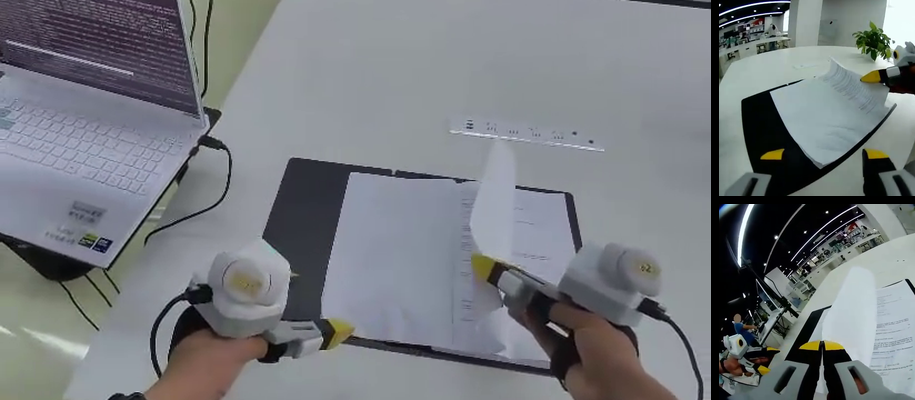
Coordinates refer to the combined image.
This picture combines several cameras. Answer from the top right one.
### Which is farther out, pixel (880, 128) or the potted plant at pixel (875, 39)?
As for pixel (880, 128) and the potted plant at pixel (875, 39), the farther away is the potted plant at pixel (875, 39).

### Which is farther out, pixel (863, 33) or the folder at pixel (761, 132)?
As for pixel (863, 33) and the folder at pixel (761, 132), the farther away is pixel (863, 33).

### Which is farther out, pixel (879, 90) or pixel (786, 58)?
As for pixel (879, 90) and pixel (786, 58), the farther away is pixel (786, 58).

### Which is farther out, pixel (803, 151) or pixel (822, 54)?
As for pixel (803, 151) and pixel (822, 54), the farther away is pixel (822, 54).

